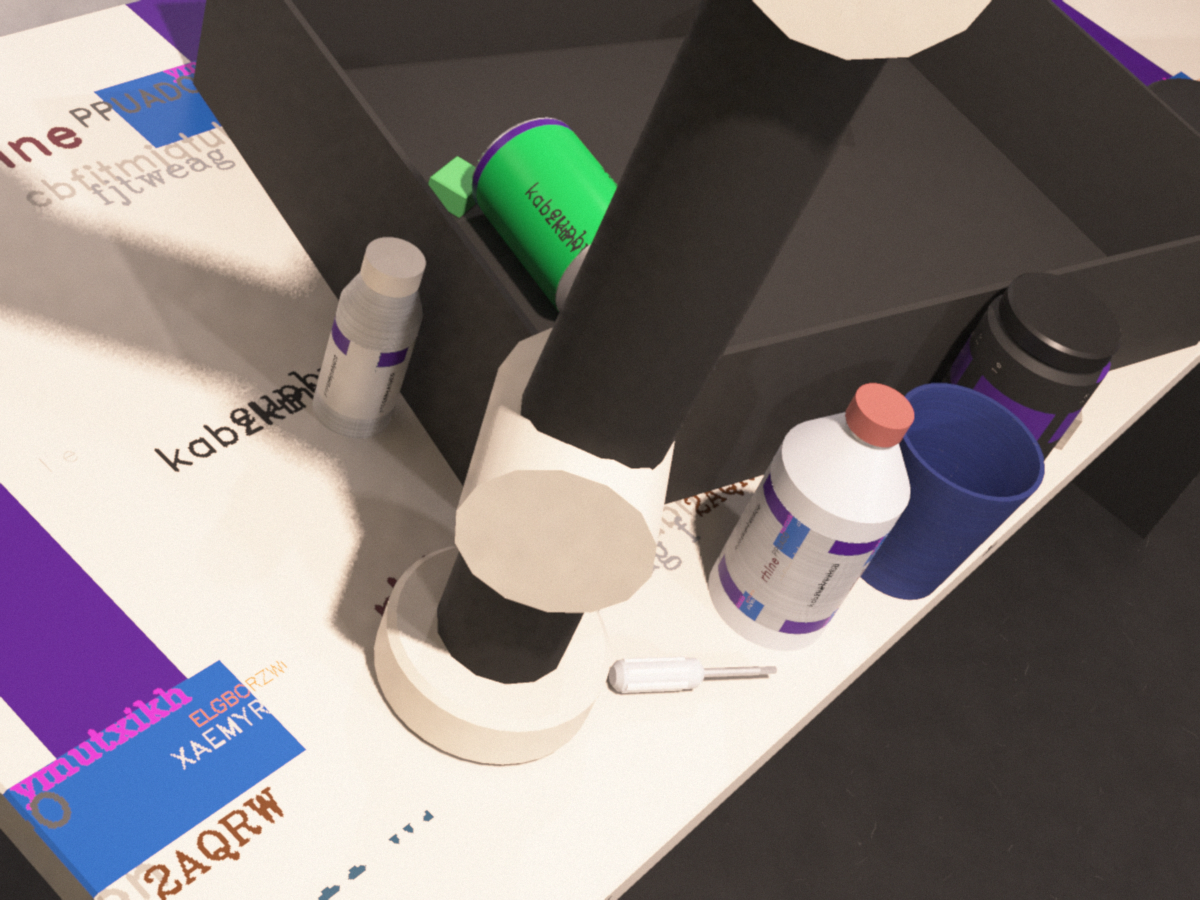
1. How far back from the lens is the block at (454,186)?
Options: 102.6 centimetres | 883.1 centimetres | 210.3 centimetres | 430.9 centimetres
102.6 centimetres
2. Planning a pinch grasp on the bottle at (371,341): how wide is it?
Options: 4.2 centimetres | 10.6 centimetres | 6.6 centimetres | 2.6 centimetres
4.2 centimetres
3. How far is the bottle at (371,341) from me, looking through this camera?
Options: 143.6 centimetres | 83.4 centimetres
83.4 centimetres
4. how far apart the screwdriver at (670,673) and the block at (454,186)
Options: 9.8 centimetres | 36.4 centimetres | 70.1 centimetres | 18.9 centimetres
36.4 centimetres
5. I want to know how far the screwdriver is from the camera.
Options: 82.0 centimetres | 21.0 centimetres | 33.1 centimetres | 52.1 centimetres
82.0 centimetres
